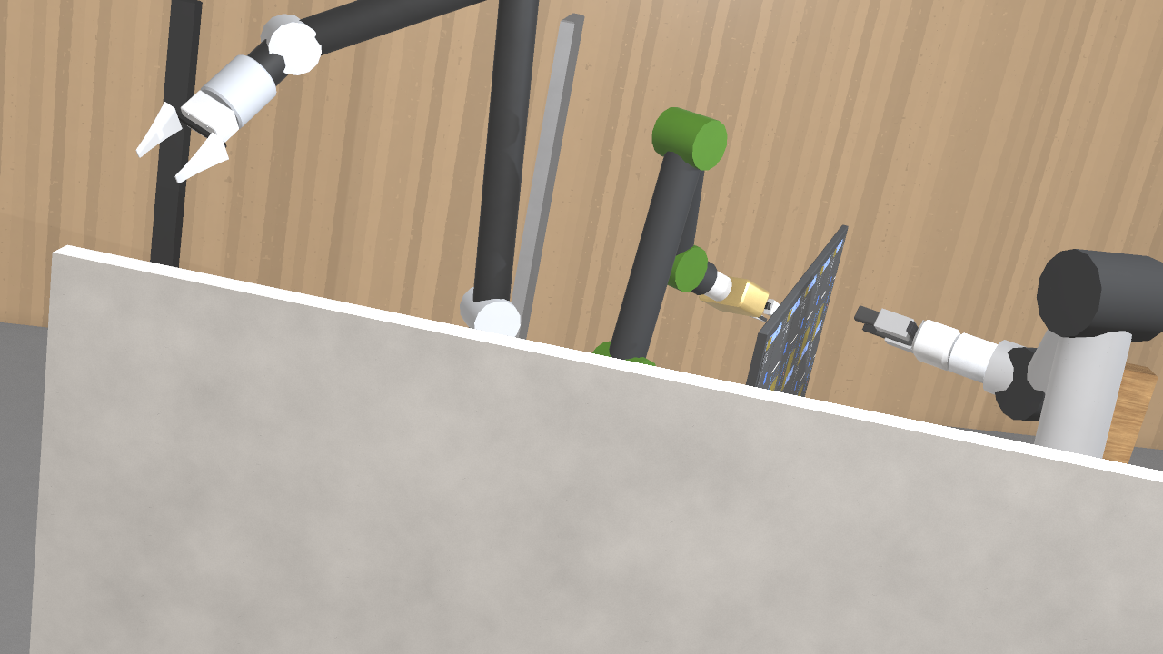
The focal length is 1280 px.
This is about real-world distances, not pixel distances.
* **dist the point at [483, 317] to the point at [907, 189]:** 10.5 ft.
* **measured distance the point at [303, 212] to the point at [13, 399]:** 3.7 ft.
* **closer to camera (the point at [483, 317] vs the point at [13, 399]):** The point at [483, 317].
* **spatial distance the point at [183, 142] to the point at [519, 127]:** 6.2 ft.
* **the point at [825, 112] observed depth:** 15.1 ft.
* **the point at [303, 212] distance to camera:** 14.5 ft.
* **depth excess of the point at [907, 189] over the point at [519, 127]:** 9.6 ft.
